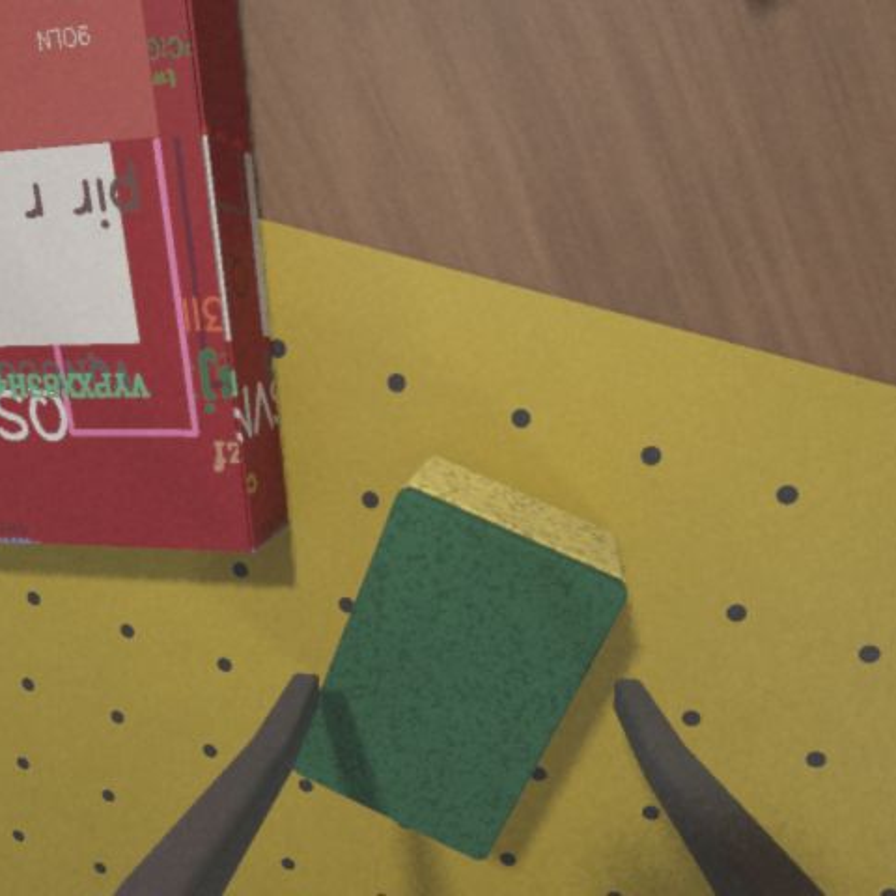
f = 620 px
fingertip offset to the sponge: 0.1in to the left, 0.3in up, 0.2in forward
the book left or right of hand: left
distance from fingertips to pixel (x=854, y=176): 6.6in
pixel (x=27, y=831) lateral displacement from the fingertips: 7.5in to the left
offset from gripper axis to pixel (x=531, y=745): 0.7in to the right, 0.7in down
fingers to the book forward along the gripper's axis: 1.3in
